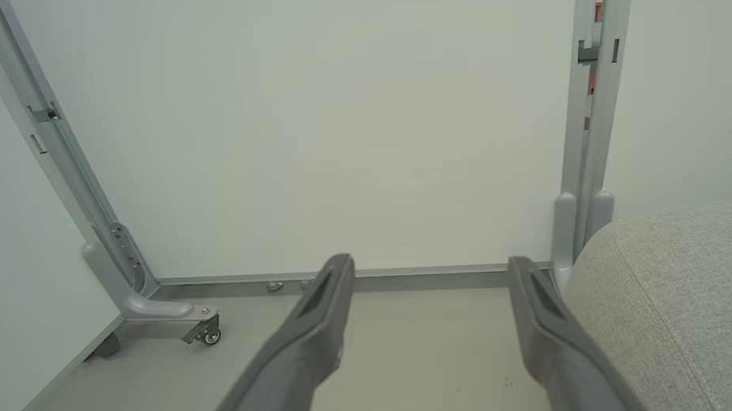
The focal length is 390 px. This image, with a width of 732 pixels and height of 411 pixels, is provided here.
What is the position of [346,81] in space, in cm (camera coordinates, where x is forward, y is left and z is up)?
(65.9, 2.9, 20.4)

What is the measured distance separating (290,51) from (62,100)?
450mm

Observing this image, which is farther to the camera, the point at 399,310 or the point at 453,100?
the point at 399,310

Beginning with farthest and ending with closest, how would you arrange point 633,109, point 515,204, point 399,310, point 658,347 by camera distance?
point 399,310 > point 515,204 > point 633,109 > point 658,347

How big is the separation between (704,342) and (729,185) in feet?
1.788

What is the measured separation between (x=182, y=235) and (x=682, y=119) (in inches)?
38.09

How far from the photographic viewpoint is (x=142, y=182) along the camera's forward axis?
824 millimetres

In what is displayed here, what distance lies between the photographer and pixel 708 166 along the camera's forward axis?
1.909ft

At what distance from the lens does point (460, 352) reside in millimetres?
659

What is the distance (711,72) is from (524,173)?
0.315m

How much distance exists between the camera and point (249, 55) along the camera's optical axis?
674mm

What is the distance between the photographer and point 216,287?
0.991m

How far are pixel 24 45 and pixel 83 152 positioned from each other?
196 mm

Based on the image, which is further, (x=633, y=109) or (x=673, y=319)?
(x=633, y=109)

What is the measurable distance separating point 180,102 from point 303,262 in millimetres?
373

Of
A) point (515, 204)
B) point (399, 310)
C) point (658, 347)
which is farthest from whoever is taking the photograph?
point (399, 310)

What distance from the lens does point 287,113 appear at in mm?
704

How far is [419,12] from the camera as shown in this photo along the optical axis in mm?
593

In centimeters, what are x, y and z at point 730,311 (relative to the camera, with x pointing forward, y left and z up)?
(23.7, -26.3, -7.6)

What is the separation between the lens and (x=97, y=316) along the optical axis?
782 mm

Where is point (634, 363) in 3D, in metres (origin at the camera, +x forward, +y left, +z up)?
(0.266, -0.209, -0.123)

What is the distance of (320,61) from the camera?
65.5 cm

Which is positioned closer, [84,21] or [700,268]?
[700,268]
